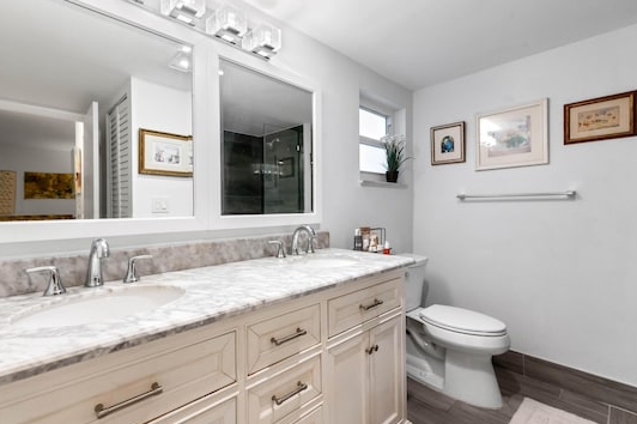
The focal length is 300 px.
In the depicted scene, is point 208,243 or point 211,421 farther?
point 208,243

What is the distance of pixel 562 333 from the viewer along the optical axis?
211cm

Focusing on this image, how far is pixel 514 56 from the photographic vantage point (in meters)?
2.20

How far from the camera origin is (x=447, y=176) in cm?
261

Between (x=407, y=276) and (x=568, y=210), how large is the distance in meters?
1.11

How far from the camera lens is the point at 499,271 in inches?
92.6

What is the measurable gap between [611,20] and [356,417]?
8.19ft

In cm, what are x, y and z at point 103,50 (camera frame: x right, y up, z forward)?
(-82, 61, 109)

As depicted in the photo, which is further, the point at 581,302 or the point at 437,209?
the point at 437,209

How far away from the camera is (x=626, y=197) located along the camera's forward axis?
1.89 m

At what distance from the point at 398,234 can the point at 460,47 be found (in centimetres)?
142

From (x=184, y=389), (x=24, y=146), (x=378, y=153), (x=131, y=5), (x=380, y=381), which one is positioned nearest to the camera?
(x=184, y=389)

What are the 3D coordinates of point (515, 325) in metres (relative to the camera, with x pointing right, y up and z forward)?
(1.40, -0.81, 2.28)

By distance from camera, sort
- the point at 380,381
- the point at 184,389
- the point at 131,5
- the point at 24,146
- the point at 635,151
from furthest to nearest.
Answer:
the point at 635,151, the point at 380,381, the point at 131,5, the point at 24,146, the point at 184,389

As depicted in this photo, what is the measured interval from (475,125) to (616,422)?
1960 mm

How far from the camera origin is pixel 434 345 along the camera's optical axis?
207 cm

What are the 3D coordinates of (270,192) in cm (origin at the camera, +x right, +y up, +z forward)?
(-27, 11, 165)

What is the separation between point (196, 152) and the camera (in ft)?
4.32

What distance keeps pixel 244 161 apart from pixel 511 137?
195 centimetres

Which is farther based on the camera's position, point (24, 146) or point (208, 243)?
point (208, 243)

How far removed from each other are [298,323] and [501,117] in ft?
7.24

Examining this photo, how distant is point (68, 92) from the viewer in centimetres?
101

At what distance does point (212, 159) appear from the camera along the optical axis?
137cm
